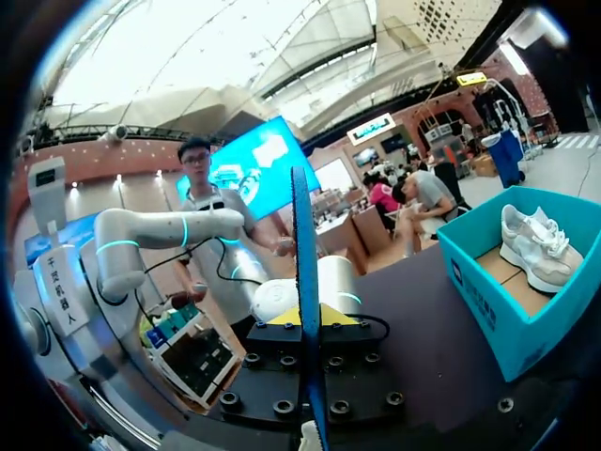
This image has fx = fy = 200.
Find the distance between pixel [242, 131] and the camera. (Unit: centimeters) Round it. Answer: 527 cm
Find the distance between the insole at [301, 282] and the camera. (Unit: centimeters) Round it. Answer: 9 cm
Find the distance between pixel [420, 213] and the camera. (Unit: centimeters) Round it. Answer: 157 cm
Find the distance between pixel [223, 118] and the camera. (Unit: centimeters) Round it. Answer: 454 cm
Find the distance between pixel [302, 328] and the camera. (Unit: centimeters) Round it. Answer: 8 cm
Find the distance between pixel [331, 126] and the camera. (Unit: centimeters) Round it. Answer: 602 cm
